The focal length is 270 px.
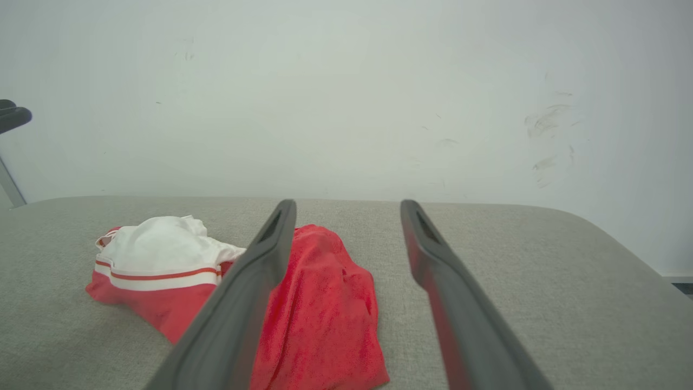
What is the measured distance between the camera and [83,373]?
0.639ft

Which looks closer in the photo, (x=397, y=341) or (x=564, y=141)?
(x=397, y=341)

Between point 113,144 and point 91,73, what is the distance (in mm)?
167

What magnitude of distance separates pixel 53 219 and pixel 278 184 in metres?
0.408

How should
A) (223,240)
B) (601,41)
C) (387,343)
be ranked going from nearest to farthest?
1. (387,343)
2. (223,240)
3. (601,41)

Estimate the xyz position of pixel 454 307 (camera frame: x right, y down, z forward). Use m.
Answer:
(0.027, 0.029, 0.065)

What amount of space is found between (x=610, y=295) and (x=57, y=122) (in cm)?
112.6

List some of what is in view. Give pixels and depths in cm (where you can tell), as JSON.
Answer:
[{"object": "dark bar", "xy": [11, 116]}, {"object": "garment", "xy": [324, 304], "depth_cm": 19.8}]

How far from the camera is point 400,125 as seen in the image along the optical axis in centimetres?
55.8

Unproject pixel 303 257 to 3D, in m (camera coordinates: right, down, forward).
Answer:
(-0.036, 0.057, 0.232)

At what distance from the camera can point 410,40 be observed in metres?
0.494

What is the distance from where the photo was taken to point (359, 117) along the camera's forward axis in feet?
1.840

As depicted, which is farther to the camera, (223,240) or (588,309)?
(223,240)

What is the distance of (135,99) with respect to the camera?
0.597 m

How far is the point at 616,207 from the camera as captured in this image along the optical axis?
57.6cm

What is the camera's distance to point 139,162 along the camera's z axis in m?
0.665

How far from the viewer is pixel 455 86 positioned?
0.518m

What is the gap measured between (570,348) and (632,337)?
6.7 centimetres
